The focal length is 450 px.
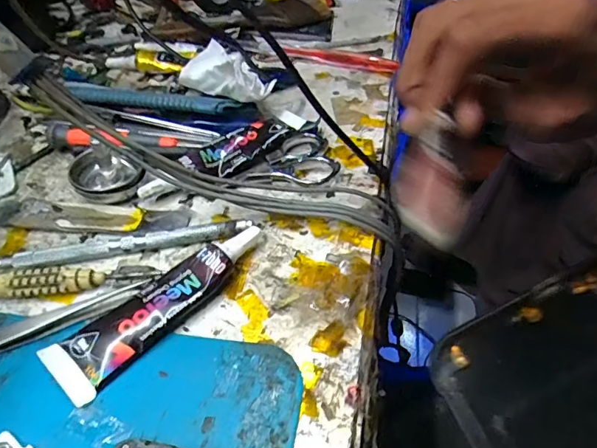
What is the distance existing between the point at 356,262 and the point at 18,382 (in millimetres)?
160

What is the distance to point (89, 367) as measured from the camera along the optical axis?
7.82 inches

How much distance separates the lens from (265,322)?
0.21 m

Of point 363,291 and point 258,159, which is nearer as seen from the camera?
point 363,291

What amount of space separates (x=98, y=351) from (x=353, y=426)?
0.11m

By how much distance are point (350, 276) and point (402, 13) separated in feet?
1.22

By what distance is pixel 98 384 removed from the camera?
0.643ft

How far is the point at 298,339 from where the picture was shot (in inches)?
8.15

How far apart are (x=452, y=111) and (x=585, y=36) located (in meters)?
0.05

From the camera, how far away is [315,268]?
234 mm

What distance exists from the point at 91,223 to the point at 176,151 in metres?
0.07

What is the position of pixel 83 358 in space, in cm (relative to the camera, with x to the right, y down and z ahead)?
(-9.1, 5.7, 20.0)

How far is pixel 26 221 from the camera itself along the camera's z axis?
0.27 m

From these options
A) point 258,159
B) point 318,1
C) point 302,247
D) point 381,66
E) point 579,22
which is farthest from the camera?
point 318,1

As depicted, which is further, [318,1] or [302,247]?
[318,1]

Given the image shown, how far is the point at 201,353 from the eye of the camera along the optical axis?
205 millimetres

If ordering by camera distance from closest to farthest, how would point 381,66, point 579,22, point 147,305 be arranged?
point 579,22, point 147,305, point 381,66

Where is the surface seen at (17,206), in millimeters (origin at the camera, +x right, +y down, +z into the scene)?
(-164, -10, 278)

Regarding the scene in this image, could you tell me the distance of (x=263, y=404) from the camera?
0.19 m

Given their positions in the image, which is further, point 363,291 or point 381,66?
point 381,66

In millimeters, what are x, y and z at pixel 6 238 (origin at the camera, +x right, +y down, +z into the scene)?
(-162, 8, 265)

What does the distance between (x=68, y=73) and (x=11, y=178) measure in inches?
5.33

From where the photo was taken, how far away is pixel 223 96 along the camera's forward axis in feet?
1.06
